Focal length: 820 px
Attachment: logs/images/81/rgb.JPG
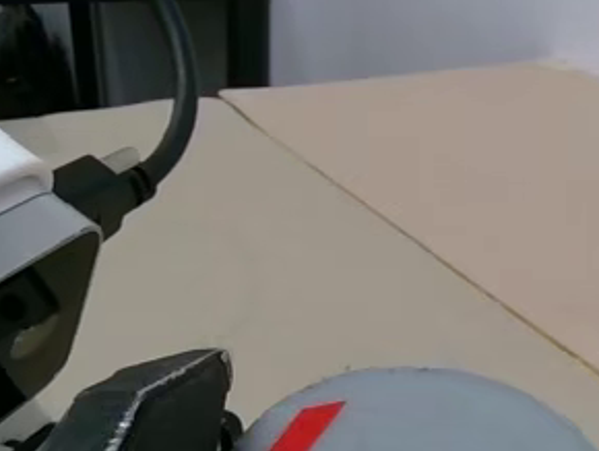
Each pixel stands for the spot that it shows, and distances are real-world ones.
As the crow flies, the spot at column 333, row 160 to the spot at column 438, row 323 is 21.0 centimetres.
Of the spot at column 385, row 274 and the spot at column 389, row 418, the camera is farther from the spot at column 385, row 274.
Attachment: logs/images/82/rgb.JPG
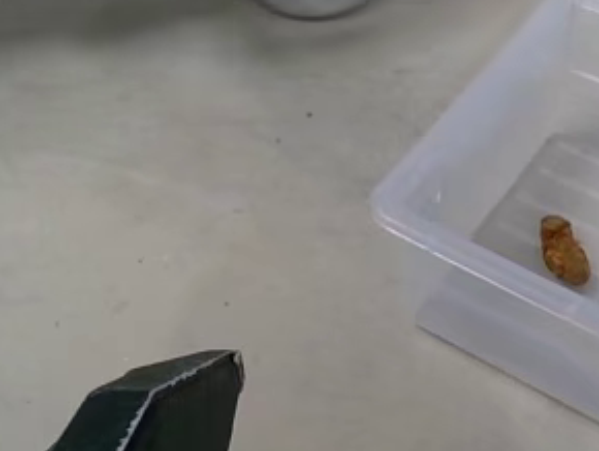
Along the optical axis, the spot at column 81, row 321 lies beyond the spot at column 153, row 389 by 14.3 centimetres.
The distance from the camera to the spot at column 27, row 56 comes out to 29.1 centimetres.
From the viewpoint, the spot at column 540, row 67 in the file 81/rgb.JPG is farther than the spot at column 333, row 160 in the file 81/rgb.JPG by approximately 25.6 centimetres.
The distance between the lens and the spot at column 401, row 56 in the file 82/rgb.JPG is 28.6 centimetres.
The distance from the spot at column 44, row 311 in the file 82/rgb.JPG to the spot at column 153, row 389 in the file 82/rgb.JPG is 15.5 centimetres.
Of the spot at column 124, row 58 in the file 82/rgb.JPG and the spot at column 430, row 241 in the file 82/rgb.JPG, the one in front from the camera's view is the spot at column 430, row 241 in the file 82/rgb.JPG.
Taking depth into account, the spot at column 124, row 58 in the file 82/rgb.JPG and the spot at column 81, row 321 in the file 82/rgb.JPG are 10.4 centimetres apart.
